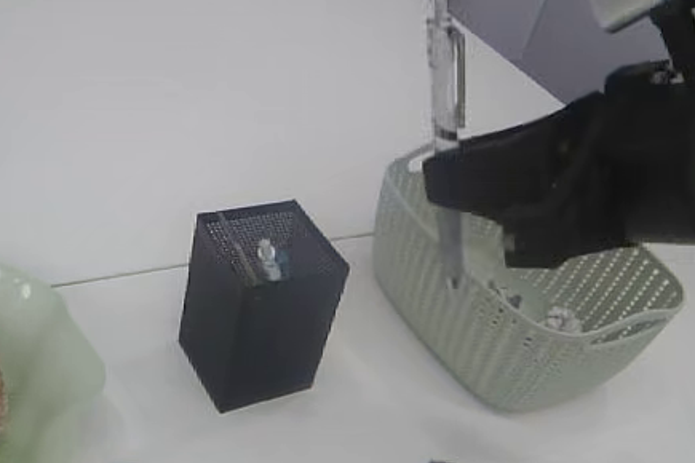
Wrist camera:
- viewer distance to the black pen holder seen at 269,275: 44 centimeters.
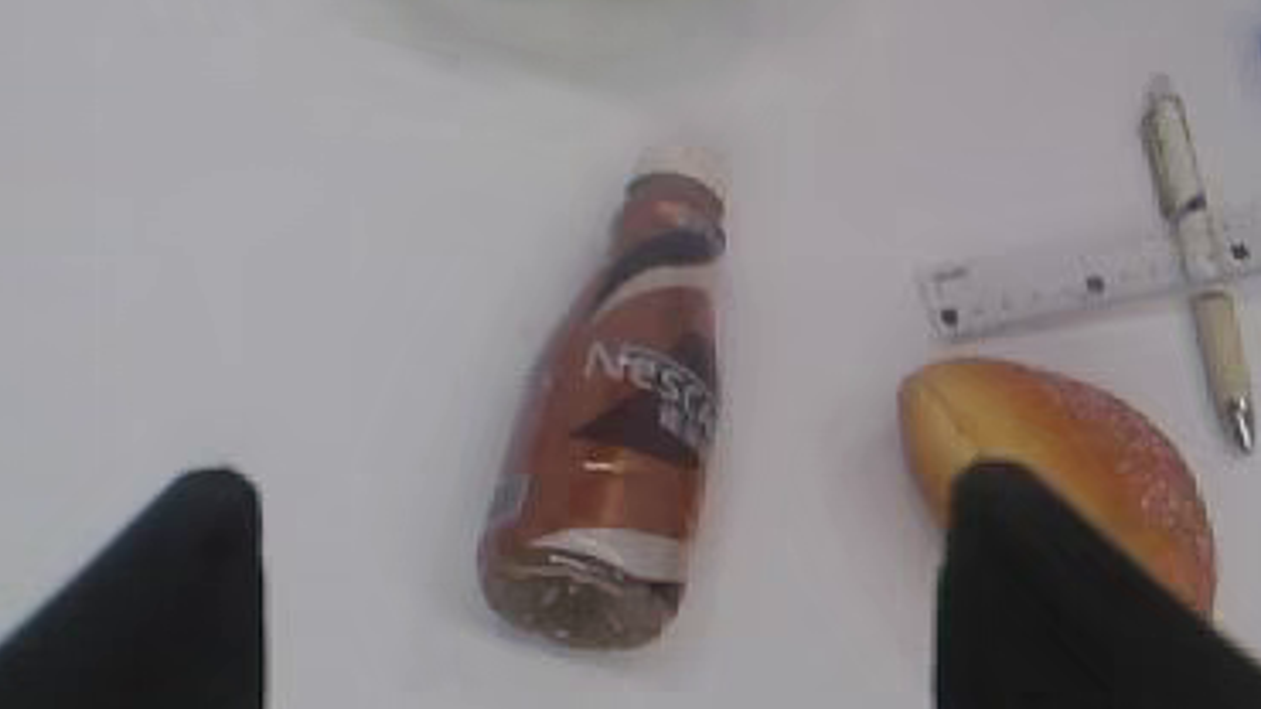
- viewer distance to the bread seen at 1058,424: 47 centimeters.
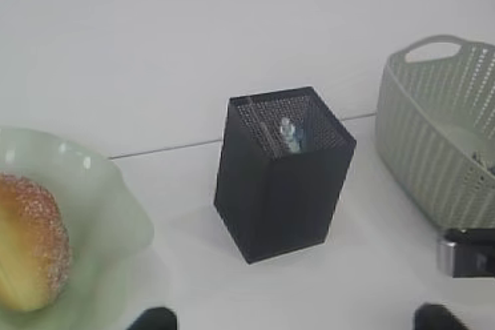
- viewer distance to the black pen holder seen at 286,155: 44 centimeters.
